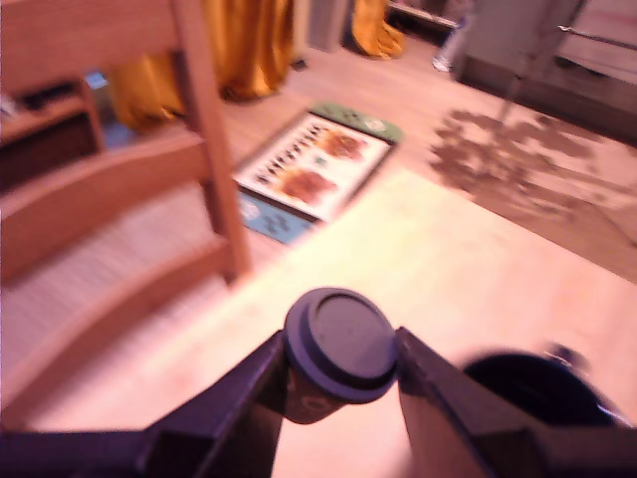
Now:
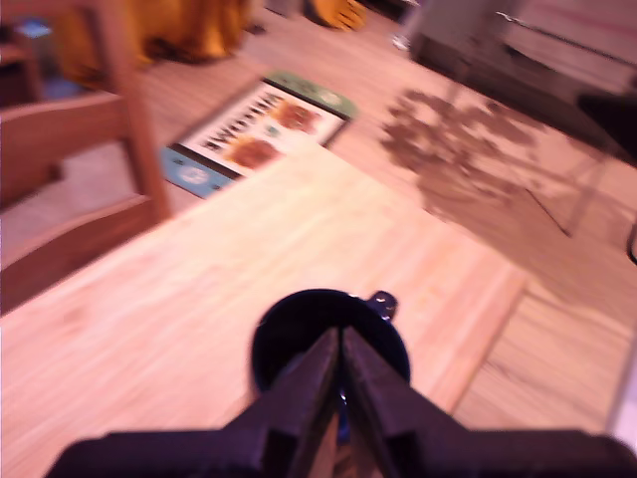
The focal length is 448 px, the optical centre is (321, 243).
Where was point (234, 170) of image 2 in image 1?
[285, 202]
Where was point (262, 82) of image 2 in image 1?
[307, 114]
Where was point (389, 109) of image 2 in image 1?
[436, 130]
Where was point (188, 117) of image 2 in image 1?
[237, 153]
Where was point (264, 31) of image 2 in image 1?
[305, 65]
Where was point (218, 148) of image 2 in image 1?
[268, 183]
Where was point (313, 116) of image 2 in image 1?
[359, 143]
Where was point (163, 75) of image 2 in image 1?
hidden
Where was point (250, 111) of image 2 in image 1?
[298, 143]
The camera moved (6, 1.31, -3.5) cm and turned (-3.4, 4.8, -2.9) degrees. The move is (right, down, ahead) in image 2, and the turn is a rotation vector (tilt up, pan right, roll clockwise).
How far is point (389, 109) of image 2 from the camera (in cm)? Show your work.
In image 1: (436, 130)
Lens distortion: small
Corrected for the turn = (436, 130) rotated by (3.4, -4.8, 2.9) degrees = (404, 109)
Shift in x = 404 - 389 = 15 px
Pixels from centre = 404 - 321 = 83 px
Depth = (focal length * move right - pixels from centre * move ahead) / shift = (448 * 6 - 83 * (-3.5)) / 15 = (2688 - (-290.5)) / 15 = 2978.5 / 15 = 198.6 cm
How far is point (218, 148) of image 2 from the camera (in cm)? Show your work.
In image 1: (268, 183)
Lens distortion: small
Corrected for the turn = (268, 183) rotated by (3.4, -4.8, 2.9) degrees = (233, 151)
Shift in x = 233 - 218 = 15 px
Pixels from centre = 233 - 321 = -88 px
Depth = (focal length * move right - pixels from centre * move ahead) / shift = (448 * 6 - (-88) * (-3.5)) / 15 = (2688 - 308) / 15 = 2380 / 15 = 158.7 cm
